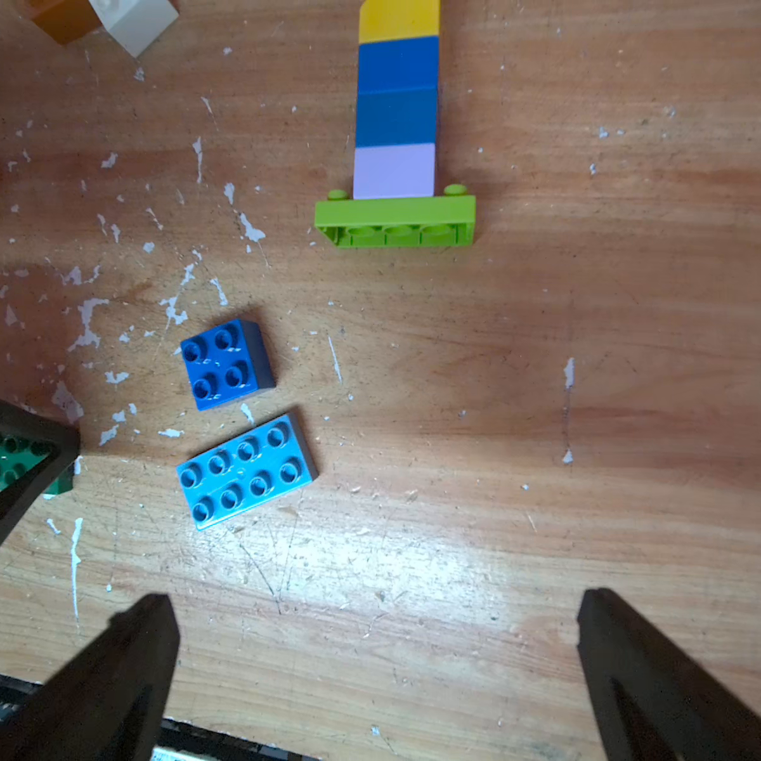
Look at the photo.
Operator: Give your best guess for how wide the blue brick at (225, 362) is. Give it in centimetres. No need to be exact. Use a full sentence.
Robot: To grasp the blue brick at (225, 362), the gripper must open about 4 cm.
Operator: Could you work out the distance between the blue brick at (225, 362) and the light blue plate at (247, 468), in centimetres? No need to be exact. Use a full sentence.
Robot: The distance from the blue brick at (225, 362) to the light blue plate at (247, 468) is 5 cm.
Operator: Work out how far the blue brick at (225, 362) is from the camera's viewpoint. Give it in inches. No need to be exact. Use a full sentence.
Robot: In this image, the depth of the blue brick at (225, 362) is roughly 8 in.
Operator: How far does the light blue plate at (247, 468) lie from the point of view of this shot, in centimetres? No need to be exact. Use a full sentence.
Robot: Seen from the camera, the light blue plate at (247, 468) lies at a depth of 20 cm.
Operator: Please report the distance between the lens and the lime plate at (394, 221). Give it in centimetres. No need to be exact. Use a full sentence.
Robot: In this image, the depth of the lime plate at (394, 221) is roughly 17 cm.
